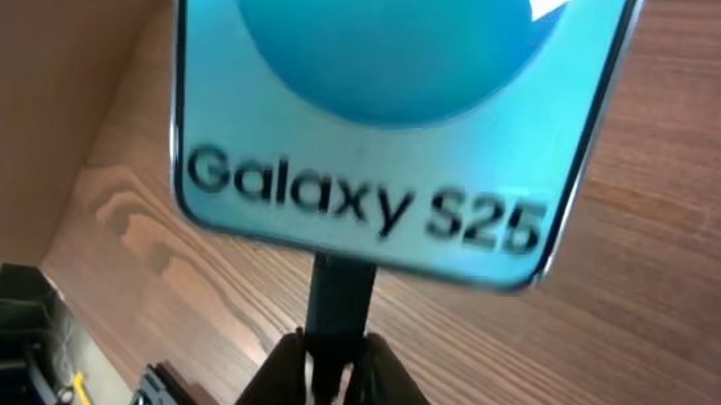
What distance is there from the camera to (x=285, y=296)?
440 millimetres

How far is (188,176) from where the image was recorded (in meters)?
0.072

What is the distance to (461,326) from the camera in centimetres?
34.6

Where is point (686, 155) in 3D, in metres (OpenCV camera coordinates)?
(0.218, -0.032, 0.299)

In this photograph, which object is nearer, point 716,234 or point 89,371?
point 716,234

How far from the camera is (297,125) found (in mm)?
67

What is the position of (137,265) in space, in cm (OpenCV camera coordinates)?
(-31.1, 8.9, 58.0)

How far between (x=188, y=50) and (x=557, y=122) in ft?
0.187

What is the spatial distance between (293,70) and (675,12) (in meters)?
0.371

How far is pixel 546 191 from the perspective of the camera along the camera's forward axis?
0.064 metres

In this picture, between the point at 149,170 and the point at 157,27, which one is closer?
the point at 149,170

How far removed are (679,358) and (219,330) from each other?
410 millimetres

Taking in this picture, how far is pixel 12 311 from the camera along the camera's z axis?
6.437 feet

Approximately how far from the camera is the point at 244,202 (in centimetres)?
7.1

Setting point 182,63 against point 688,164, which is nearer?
point 182,63

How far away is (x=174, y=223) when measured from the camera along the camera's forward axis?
55.9cm

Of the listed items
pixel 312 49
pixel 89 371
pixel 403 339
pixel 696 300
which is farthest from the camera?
pixel 89 371

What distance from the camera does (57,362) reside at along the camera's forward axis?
193.6 centimetres

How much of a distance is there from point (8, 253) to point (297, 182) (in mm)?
854

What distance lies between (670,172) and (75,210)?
2.664 ft

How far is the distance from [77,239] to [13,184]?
0.134 m

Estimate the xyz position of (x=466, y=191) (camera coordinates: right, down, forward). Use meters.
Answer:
(0.016, -0.002, 0.066)

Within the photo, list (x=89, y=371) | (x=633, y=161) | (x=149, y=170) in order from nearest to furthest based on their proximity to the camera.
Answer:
(x=633, y=161) < (x=149, y=170) < (x=89, y=371)
